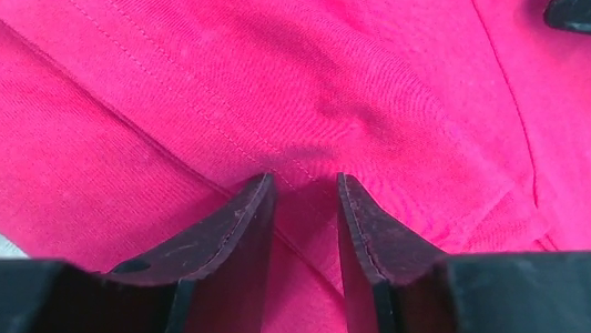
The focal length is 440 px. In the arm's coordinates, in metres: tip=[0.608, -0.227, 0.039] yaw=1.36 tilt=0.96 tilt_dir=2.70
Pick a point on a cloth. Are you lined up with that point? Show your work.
Cloth: at (189, 28)
Going straight down, the gripper lands at: (297, 179)
Gap right in the image ≈ -0.039 m
Gap up in the image ≈ 0.052 m
Image right, in the arm's axes = (cos(yaw), sin(yaw)) = (cos(1.36), sin(1.36)) = (0.209, 0.978)
Image up, in the arm's axes = (-sin(yaw), cos(yaw)) = (-0.978, 0.209)
Move = gap right × image right + gap up × image up = -0.039 × (0.209, 0.978) + 0.052 × (-0.978, 0.209) = (-0.059, -0.027) m
Target = tip + move = (0.608, -0.227) + (-0.059, -0.027) = (0.549, -0.254) m
Length of the move = √((-0.059)² + (-0.027)²) = 0.065 m
Lined up (within 0.02 m)? 0.065 ≥ 0.02, so no
